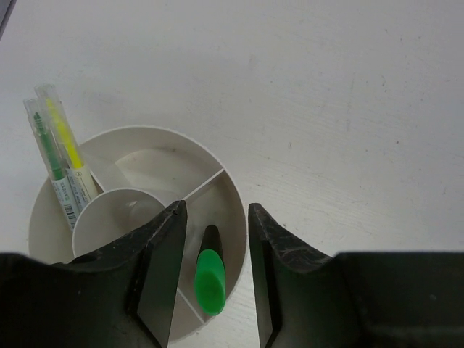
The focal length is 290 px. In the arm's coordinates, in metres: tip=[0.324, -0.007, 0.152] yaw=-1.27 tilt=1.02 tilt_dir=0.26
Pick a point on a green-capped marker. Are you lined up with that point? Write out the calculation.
Green-capped marker: at (208, 286)
Where the gripper would land if it went straight down: (214, 210)
Gap right in the image ≈ -0.004 m
Gap up in the image ≈ -0.047 m
Image right, in the arm's axes = (cos(yaw), sin(yaw)) = (cos(-1.27), sin(-1.27)) = (0.296, -0.955)
Image up, in the arm's axes = (-sin(yaw), cos(yaw)) = (0.955, 0.296)
Move = gap right × image right + gap up × image up = -0.004 × (0.296, -0.955) + (-0.047) × (0.955, 0.296) = (-0.046, -0.010) m
New position = tip + move = (0.324, -0.007) + (-0.046, -0.010) = (0.278, -0.017) m
Length of the move = √((-0.046)² + (-0.010)²) = 0.047 m
Lined up (within 0.02 m)? 0.047 ≥ 0.02, so no
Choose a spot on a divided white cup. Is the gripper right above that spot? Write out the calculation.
Divided white cup: at (145, 131)
Where the gripper would land if it went straight down: (214, 210)
Gap right in the image ≈ -0.050 m
Gap up in the image ≈ 0.055 m
Image right, in the arm's axes = (cos(yaw), sin(yaw)) = (cos(-1.27), sin(-1.27)) = (0.296, -0.955)
Image up, in the arm's axes = (-sin(yaw), cos(yaw)) = (0.955, 0.296)
Move = gap right × image right + gap up × image up = -0.050 × (0.296, -0.955) + 0.055 × (0.955, 0.296) = (0.038, 0.064) m
New position = tip + move = (0.324, -0.007) + (0.038, 0.064) = (0.362, 0.057) m
Length of the move = √(0.038² + 0.064²) = 0.074 m
Lined up (within 0.02 m)? 0.074 ≥ 0.02, so no
